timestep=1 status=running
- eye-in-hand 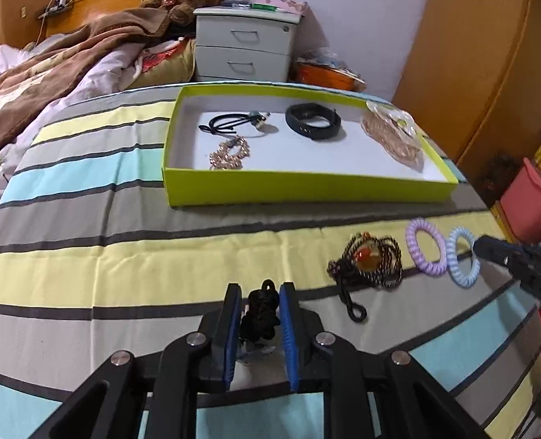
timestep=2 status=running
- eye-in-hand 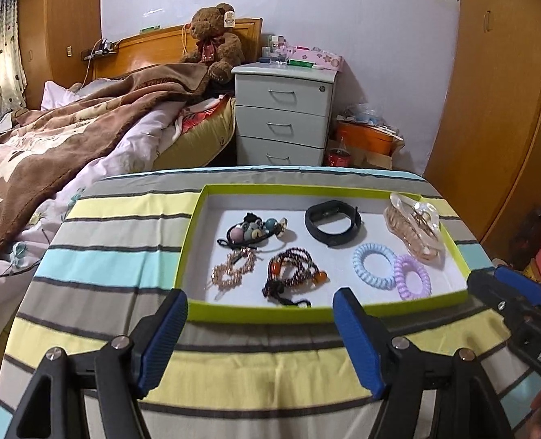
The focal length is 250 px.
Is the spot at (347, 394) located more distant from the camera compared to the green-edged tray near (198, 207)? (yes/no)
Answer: No
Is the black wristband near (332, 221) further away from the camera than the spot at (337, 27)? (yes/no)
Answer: No
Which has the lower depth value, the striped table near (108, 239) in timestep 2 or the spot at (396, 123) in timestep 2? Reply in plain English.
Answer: The striped table near (108, 239) in timestep 2 is closest.
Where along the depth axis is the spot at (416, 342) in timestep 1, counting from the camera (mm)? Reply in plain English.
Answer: Looks like 134 mm.
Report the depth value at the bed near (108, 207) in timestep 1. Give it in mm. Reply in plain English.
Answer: Estimated at 160 mm.
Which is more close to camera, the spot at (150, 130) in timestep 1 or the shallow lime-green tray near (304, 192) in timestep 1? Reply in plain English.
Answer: The nearer one is the shallow lime-green tray near (304, 192) in timestep 1.
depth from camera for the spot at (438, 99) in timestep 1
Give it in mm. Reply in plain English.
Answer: It's 737 mm away.
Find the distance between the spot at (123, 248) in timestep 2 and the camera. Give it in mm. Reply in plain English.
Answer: Its depth is about 236 mm.
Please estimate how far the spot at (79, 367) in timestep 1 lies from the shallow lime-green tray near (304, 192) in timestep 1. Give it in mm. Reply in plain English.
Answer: It's about 188 mm.
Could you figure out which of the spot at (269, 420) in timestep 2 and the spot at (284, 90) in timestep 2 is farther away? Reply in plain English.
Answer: The spot at (284, 90) in timestep 2 sits farther back.
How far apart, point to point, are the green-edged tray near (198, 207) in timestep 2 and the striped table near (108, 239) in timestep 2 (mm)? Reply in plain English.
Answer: I get 117 mm.
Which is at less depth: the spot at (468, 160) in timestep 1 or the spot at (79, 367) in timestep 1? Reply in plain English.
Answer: The spot at (79, 367) in timestep 1.
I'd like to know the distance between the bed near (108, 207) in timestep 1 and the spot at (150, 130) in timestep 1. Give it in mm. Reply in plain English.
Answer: Best guess: 107 mm.
